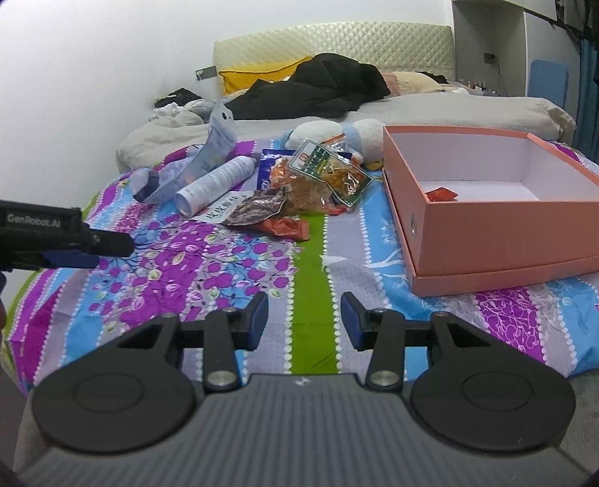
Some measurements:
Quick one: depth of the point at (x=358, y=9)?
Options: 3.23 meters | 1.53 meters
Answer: 1.53 meters
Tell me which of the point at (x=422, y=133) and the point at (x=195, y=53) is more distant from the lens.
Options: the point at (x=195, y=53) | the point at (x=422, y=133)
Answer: the point at (x=195, y=53)
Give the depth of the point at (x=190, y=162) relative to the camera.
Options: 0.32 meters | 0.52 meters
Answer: 0.52 meters
